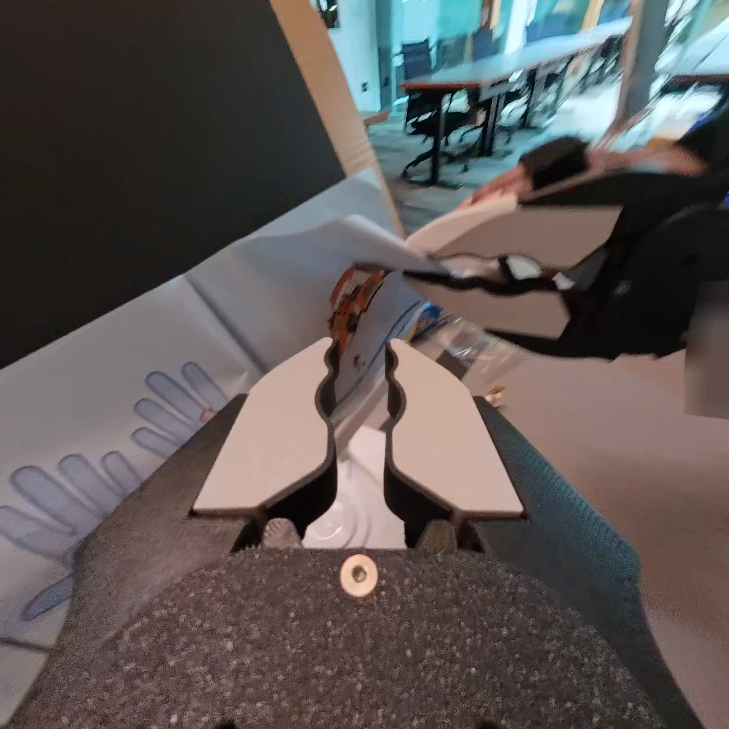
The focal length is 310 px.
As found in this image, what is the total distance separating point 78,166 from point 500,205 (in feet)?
0.540

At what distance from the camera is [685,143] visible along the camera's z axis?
0.466 ft

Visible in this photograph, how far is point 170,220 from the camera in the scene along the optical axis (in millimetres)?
124

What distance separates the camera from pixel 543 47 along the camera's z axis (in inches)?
135.50

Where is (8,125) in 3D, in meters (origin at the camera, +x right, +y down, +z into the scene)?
(-0.110, -0.074, 0.094)

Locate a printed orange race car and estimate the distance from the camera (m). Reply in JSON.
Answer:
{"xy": [349, 303], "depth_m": 0.174}

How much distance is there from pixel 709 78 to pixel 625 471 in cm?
259.3

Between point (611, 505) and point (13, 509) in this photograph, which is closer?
point (13, 509)

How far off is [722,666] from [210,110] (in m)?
0.469

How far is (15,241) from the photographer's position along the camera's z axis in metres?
0.095

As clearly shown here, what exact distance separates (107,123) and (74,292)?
0.063m

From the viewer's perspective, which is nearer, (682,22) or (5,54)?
(5,54)

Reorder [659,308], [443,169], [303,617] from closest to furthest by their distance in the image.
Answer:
[303,617], [659,308], [443,169]

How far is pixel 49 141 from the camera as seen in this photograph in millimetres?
101

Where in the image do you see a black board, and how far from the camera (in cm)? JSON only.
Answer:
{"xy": [158, 118], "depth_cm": 12.1}

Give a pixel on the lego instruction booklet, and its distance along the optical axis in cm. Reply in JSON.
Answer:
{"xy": [365, 319], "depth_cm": 18.6}

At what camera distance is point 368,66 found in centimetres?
495.3

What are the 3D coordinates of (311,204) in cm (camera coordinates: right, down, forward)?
(-3.0, -9.0, 17.1)

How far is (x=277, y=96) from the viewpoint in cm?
15.7

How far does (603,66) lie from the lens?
4486mm

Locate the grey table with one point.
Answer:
(591, 493)
